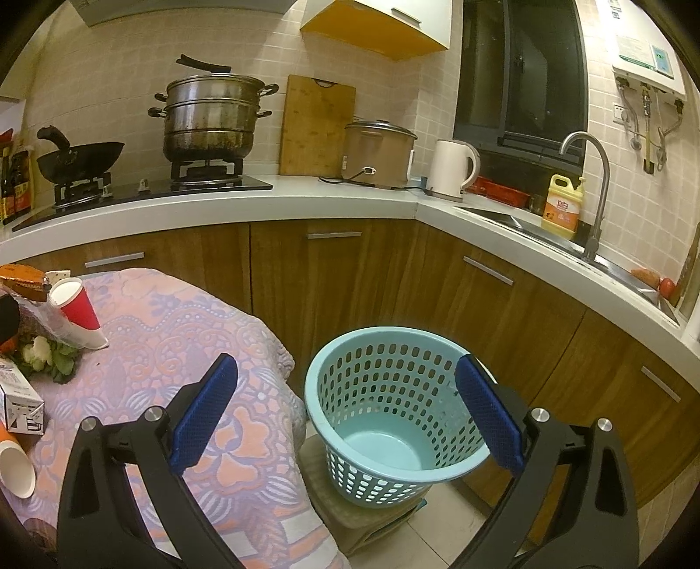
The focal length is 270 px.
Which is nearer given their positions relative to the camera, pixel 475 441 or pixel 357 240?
pixel 475 441

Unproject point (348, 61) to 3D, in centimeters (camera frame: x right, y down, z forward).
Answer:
(-0.2, -100.7, 91.3)

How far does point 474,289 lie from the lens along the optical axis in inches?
23.70

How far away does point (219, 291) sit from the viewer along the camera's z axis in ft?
1.766

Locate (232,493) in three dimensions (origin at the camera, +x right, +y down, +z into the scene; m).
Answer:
(-0.083, 0.148, 0.135)

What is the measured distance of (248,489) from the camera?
14.1cm

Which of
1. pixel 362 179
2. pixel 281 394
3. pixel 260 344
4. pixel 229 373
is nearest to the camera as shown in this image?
pixel 229 373

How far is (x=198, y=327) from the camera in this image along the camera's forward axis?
0.281 meters

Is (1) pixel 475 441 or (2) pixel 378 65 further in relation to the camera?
(2) pixel 378 65

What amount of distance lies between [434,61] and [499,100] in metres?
0.368

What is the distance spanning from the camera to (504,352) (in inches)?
21.13

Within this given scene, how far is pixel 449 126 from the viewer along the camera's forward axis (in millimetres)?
1122

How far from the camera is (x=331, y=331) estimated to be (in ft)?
2.534

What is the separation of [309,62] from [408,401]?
1245mm

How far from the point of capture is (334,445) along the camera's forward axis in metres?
0.235

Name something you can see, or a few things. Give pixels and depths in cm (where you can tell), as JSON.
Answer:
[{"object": "empty light-blue perforated basket", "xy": [394, 420], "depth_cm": 49.6}, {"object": "sink faucet", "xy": [603, 191]}, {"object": "low stool", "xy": [372, 521]}]

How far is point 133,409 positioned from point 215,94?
685 mm

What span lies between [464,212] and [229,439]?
0.708 meters
